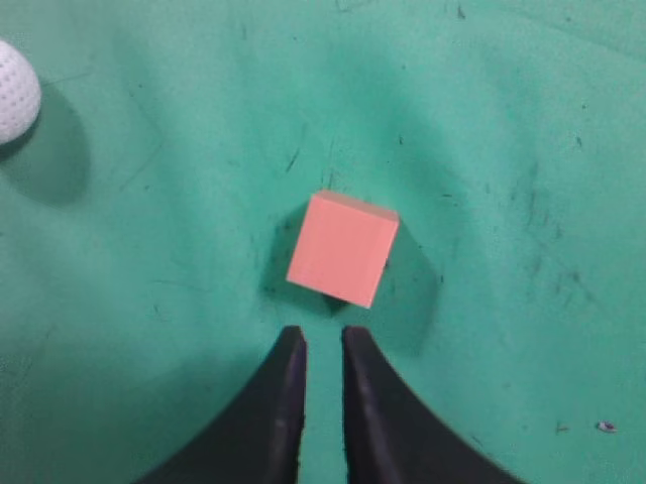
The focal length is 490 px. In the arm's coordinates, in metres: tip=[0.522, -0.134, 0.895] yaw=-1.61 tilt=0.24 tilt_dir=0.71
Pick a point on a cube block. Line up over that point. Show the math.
Cube block: at (342, 247)
Going straight down, the gripper lands at: (339, 267)
Offset right in the picture ≈ 0.001 m
Offset up in the picture ≈ 0.007 m
Picture right, in the arm's axes = (cos(yaw), sin(yaw)) = (cos(-1.61), sin(-1.61)) = (-0.039, -0.999)
Picture up, in the arm's axes = (-sin(yaw), cos(yaw)) = (0.999, -0.039)
Move = offset right * picture right + offset up * picture up = 0.001 * (-0.039, -0.999) + 0.007 * (0.999, -0.039) = (0.007, -0.001) m
Goal = tip + move = (0.522, -0.134) + (0.007, -0.001) = (0.529, -0.135) m
Length of the move = sqrt(0.007^2 + (-0.001)^2) = 0.007 m
Already lined up (within 0.02 m)? 0.007 < 0.02, so yes
